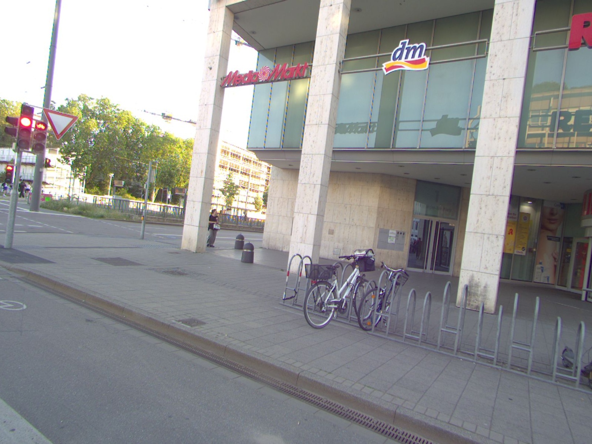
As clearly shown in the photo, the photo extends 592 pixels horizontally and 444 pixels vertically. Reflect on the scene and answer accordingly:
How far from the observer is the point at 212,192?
14412 mm

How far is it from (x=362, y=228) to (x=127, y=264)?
417 inches

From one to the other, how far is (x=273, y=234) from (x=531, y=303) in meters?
11.8

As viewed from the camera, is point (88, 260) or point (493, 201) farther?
point (88, 260)

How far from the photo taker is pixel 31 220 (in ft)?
59.2

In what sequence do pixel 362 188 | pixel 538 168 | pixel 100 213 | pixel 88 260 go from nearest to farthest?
1. pixel 88 260
2. pixel 538 168
3. pixel 362 188
4. pixel 100 213

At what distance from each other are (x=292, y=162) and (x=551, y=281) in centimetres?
1419

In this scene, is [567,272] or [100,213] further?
[100,213]

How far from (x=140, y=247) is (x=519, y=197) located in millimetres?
17600

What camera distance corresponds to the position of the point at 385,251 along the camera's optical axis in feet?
55.2

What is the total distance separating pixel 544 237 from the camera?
713 inches

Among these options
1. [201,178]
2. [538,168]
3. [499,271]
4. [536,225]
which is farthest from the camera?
[536,225]

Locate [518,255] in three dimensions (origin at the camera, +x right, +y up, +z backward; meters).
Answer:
(10.92, -1.56, -17.78)

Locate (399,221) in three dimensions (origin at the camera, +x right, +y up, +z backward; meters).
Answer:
(4.79, 0.02, -16.92)

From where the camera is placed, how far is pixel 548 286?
1814 cm

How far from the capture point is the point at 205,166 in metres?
14.1

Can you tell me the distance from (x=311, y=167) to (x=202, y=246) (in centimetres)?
559

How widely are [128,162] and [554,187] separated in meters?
80.9

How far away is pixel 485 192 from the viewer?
29.2 ft

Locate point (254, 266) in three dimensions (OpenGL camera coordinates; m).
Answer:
(-1.39, -1.46, -12.28)

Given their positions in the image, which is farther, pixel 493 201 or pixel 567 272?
pixel 567 272

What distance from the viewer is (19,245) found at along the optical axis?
10.5 m

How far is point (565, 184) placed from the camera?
1364 centimetres
